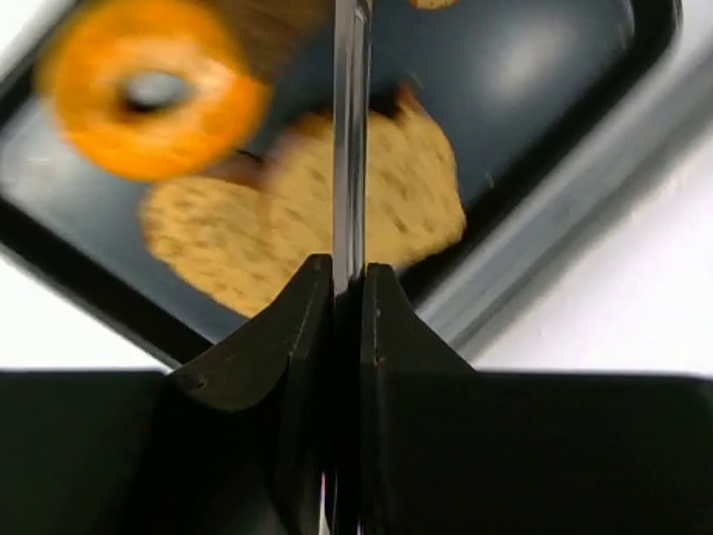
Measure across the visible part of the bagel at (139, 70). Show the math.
Actual size ~ 8.7 cm
Edge pixels: (93, 0), (203, 166)
Apparent size = sqrt((203 - 93)**2 + (166 - 0)**2) = 199 px
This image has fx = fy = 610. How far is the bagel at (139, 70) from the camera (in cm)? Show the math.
Depth = focal length * actual size / apparent size = 610 * 8.7 / 199 = 26.7 cm
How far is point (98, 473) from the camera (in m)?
0.031
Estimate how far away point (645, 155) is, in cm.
39.0
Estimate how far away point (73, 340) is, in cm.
33.6
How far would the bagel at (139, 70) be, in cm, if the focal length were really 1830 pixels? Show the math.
Depth = focal length * actual size / apparent size = 1830 * 8.7 / 199 = 80.0 cm
